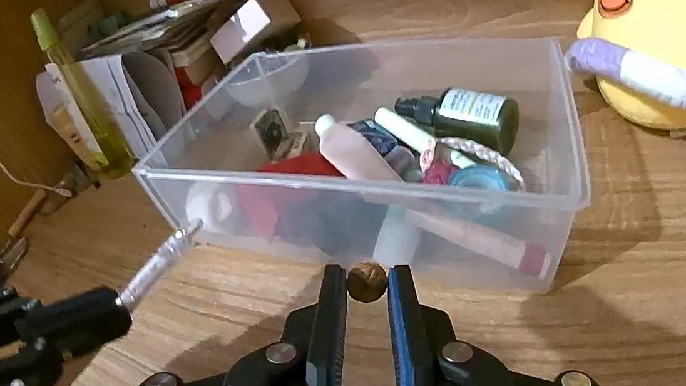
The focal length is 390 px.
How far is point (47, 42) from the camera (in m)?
0.285
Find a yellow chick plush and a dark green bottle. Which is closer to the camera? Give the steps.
Yellow chick plush: pixel (669, 17), depth: about 17.2 cm
Dark green bottle: pixel (485, 118), depth: about 24.3 cm
Compare the depths: 17.2 < 24.3
Closer: yellow chick plush
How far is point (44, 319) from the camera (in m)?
0.123
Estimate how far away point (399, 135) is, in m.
0.292
